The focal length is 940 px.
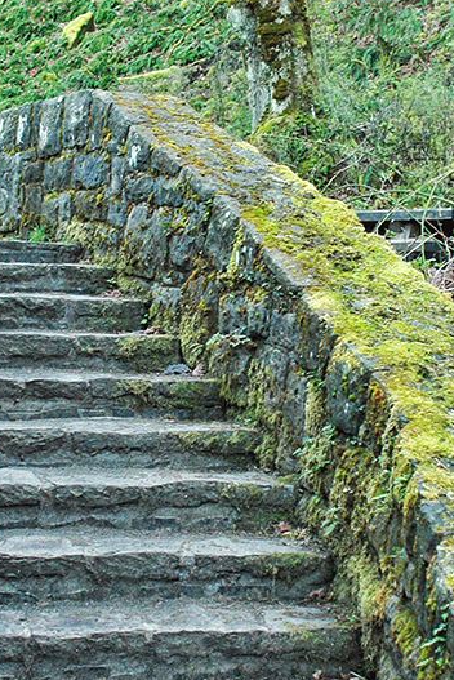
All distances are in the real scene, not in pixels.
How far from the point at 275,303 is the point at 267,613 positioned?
127 cm

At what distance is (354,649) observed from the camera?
9.63ft

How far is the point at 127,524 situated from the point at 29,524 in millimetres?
351

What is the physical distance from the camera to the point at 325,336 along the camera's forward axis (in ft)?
10.9

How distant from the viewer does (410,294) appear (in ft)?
11.5

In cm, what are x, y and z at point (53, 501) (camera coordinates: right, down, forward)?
(-63, 58, 338)

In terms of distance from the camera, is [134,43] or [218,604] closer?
[218,604]

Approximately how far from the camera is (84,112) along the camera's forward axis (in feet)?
19.9

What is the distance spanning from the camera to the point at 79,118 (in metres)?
6.12

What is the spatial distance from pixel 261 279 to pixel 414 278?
0.65m

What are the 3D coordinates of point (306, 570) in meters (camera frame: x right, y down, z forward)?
(0.27, 0.79, 3.21)

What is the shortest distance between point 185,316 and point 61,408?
846mm

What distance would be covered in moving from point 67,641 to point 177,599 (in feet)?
1.45

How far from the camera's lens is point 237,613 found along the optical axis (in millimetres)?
3034

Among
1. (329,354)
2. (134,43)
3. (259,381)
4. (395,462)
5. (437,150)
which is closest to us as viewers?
(395,462)

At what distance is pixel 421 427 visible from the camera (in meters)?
2.74

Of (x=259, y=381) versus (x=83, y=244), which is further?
(x=83, y=244)

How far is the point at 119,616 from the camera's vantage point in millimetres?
2968

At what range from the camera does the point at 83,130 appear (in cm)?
610

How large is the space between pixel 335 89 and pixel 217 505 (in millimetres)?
5885

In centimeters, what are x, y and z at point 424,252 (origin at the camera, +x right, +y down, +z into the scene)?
(119, -52, 564)

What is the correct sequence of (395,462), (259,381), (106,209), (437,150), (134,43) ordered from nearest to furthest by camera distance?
(395,462) → (259,381) → (106,209) → (437,150) → (134,43)

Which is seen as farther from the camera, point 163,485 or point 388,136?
point 388,136
